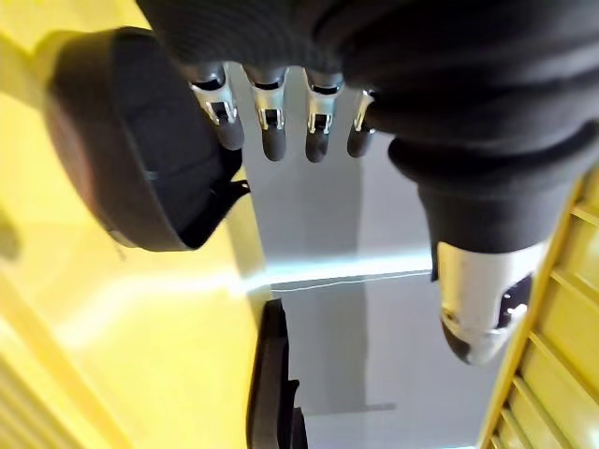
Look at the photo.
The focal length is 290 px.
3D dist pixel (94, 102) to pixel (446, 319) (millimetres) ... 153
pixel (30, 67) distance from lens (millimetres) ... 102
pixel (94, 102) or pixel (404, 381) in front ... pixel (94, 102)
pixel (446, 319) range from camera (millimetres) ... 96
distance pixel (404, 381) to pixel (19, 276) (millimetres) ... 1384
